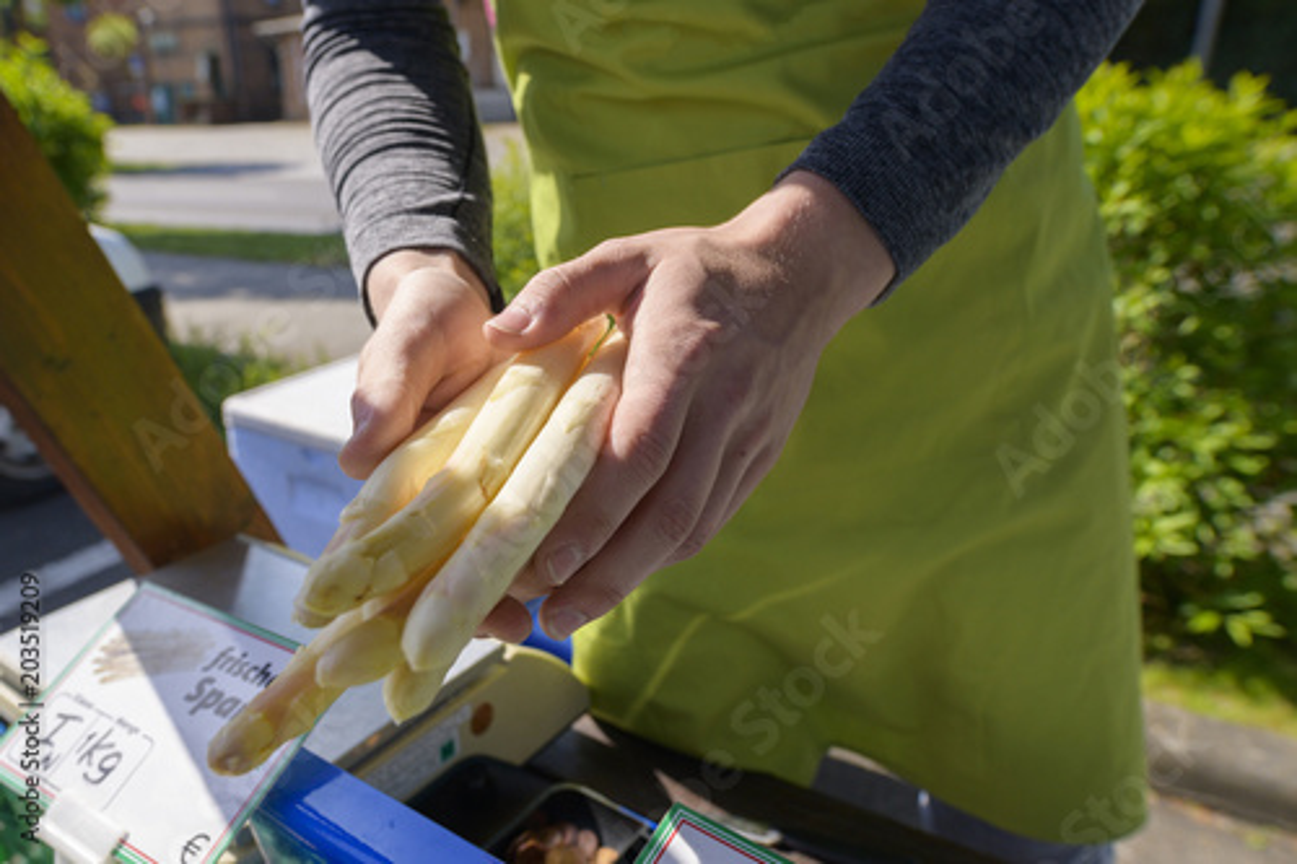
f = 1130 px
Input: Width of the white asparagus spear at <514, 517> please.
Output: 2 centimetres
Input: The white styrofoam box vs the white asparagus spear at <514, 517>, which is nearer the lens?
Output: The white asparagus spear
